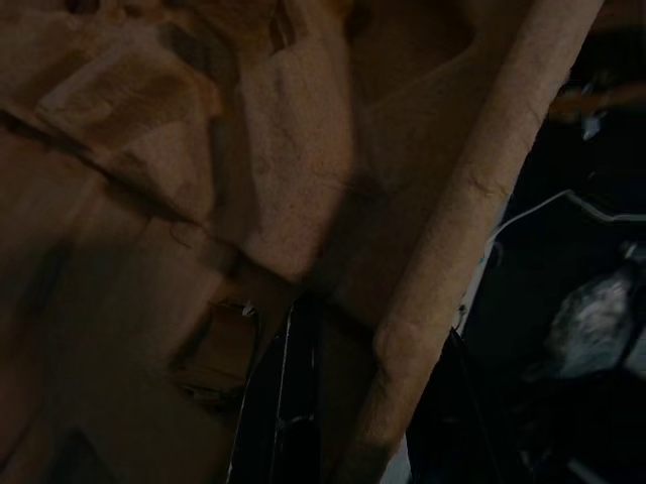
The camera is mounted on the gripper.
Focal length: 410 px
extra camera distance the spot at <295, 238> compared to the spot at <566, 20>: 3cm
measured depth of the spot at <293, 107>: 10cm
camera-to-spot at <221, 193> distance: 11cm
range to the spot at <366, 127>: 10cm
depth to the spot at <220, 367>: 11cm
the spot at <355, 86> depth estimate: 11cm
